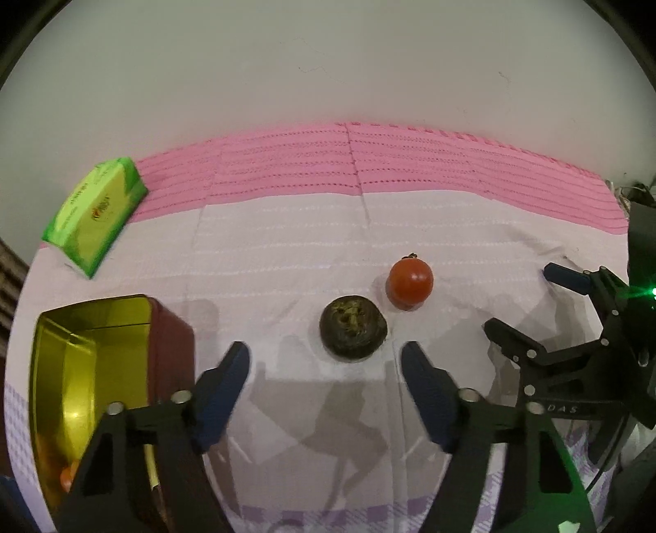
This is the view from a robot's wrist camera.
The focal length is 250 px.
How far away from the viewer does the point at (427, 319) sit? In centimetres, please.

16.8 centimetres

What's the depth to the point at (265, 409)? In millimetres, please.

140 millimetres

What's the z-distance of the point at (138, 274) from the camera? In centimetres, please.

19.3 centimetres

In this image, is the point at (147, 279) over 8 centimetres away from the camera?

Yes

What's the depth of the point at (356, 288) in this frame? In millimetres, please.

181 millimetres

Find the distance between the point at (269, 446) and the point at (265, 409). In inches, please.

1.0 inches

